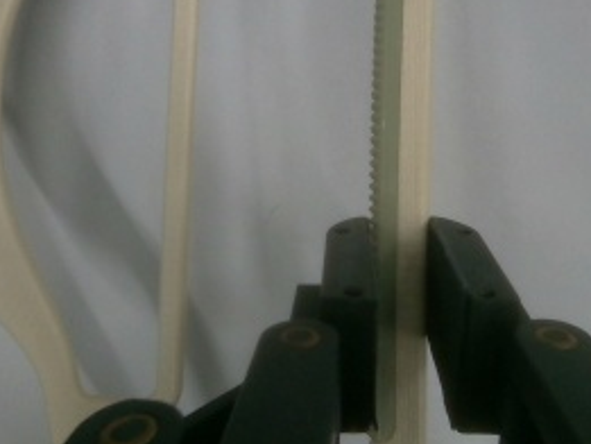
**Question:** From the camera's point of view, which is nearer: the spot at pixel <200, 116> or the spot at pixel <28, 288>?
Options: the spot at pixel <200, 116> | the spot at pixel <28, 288>
**Answer:** the spot at pixel <28, 288>

**Question:** How far into the scene is the spot at pixel <64, 218>, counting from the camera?
Options: 159 millimetres | 95 millimetres
**Answer:** 159 millimetres

**Question:** How distant is the spot at pixel <546, 28> from the spot at pixel <524, 71>? No need to be exact.
**Answer:** 15 millimetres

**Question:** Please report the distance between the lens and the spot at pixel <524, 71>.
Options: 70 millimetres | 147 millimetres
**Answer:** 147 millimetres

**Question:** Looking at this photo, what's the depth of the spot at pixel <546, 28>?
Options: 303 millimetres | 145 millimetres
**Answer:** 145 millimetres

**Question:** Report the depth value at the spot at pixel <395, 291>.
Options: 251 millimetres | 84 millimetres | 145 millimetres | 49 millimetres
**Answer:** 84 millimetres

